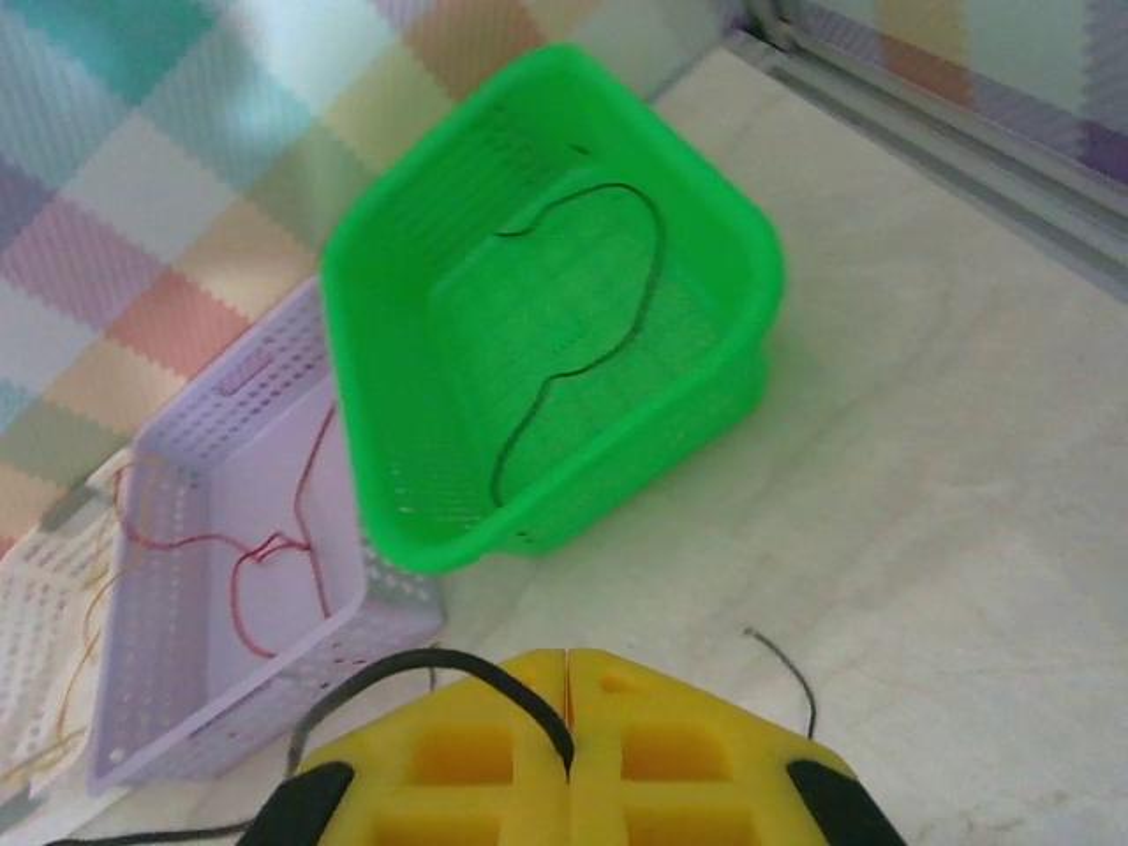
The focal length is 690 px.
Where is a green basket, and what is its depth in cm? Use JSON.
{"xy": [554, 289], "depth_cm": 53.4}
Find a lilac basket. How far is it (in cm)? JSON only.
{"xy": [230, 474], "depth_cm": 67.6}
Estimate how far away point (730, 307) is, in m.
0.416
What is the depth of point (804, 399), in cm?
38.3
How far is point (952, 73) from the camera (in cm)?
45.1
